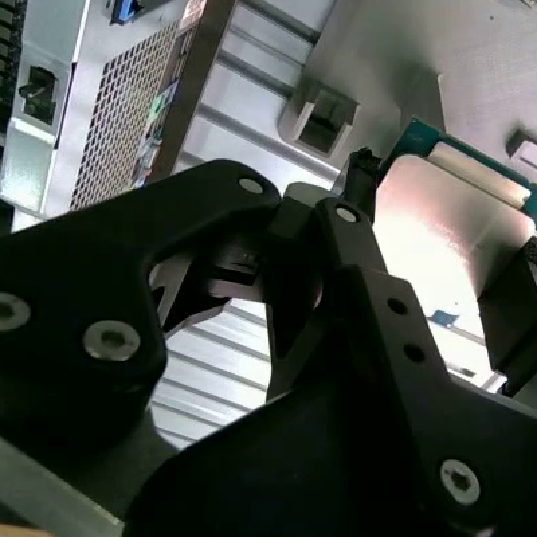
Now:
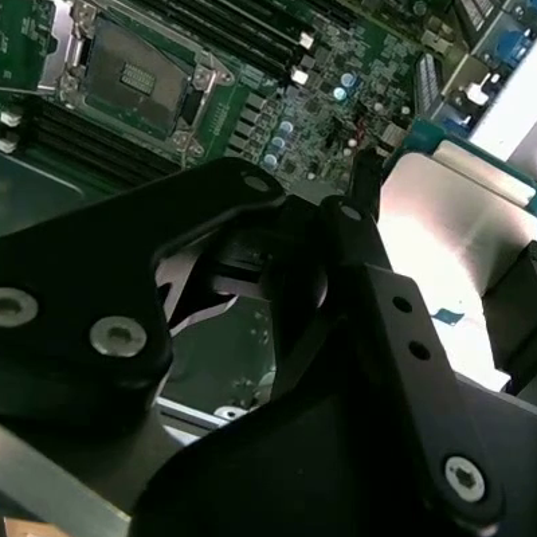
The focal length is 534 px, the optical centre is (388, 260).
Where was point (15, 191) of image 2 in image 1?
out of view
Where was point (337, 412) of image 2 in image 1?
on the gripper
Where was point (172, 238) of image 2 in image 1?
on the gripper
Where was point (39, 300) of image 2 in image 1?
on the gripper
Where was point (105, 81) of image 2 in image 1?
out of view
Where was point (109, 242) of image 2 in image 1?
on the gripper
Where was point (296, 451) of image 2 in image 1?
on the gripper
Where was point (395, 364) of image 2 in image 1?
on the gripper
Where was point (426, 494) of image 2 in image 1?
on the gripper
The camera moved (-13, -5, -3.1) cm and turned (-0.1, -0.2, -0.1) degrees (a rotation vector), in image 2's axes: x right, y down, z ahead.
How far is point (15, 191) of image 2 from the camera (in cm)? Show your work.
In image 1: out of view, so can't triangulate
Estimated depth ~ 31.8 cm
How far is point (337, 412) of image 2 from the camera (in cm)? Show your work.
In image 1: it moves with the camera, so can't triangulate
Estimated depth ~ 7.6 cm
